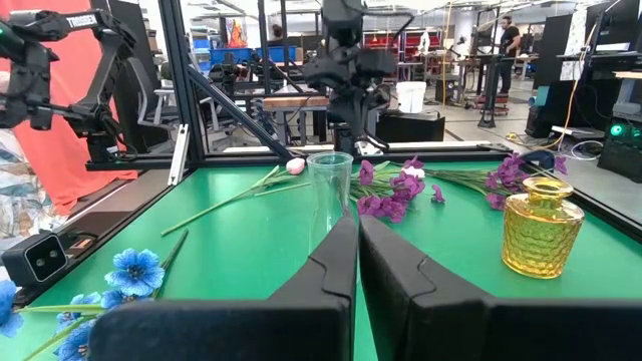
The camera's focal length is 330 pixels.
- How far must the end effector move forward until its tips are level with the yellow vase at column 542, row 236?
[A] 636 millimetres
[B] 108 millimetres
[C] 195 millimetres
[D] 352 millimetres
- C
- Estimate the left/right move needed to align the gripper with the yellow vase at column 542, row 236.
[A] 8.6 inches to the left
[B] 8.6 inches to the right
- B
